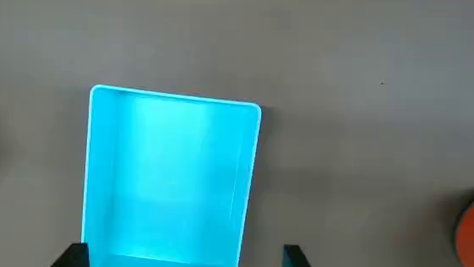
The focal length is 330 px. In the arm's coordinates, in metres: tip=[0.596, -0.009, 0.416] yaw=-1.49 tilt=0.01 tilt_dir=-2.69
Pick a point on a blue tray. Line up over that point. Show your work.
Blue tray: at (168, 167)
Where the gripper would land: (203, 139)
Gap right in the picture: about -0.060 m
Gap up in the picture: about -0.050 m
Picture right, in the arm's axes = (cos(yaw), sin(yaw)) = (cos(-1.49), sin(-1.49)) = (0.081, -0.997)
Picture up, in the arm's axes = (-sin(yaw), cos(yaw)) = (0.997, 0.081)
Move = gap right * picture right + gap up * picture up = -0.060 * (0.081, -0.997) + (-0.050) * (0.997, 0.081) = (-0.055, 0.056) m
New position = tip + move = (0.596, -0.009) + (-0.055, 0.056) = (0.541, 0.047) m
Length of the move = sqrt((-0.055)^2 + 0.056^2) = 0.078 m
Lined up already (within 0.02 m)? 0.078 >= 0.02, so no
